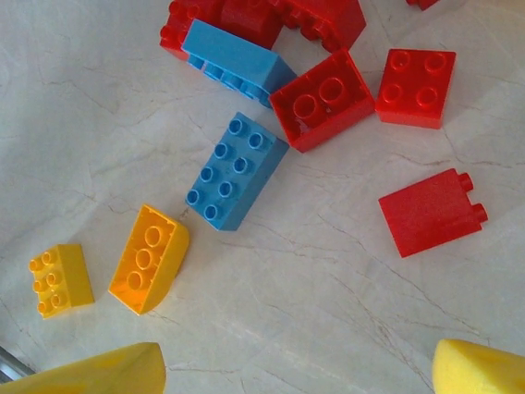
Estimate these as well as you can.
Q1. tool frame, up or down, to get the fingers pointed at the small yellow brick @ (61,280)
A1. down

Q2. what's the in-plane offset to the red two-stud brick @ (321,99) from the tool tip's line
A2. right 0.5in and up 1.8in

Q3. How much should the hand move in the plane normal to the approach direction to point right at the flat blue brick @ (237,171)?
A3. left 1.3in and up 0.4in

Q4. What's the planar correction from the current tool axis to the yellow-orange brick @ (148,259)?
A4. left 3.7in and down 2.0in

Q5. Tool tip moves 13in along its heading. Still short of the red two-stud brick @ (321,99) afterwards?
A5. nope

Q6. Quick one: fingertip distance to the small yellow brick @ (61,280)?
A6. 9.3in

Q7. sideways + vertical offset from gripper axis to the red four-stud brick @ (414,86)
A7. right 2.2in and up 2.2in

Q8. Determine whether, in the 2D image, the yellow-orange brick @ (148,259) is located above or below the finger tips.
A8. above

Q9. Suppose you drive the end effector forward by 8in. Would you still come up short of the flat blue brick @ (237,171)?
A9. nope

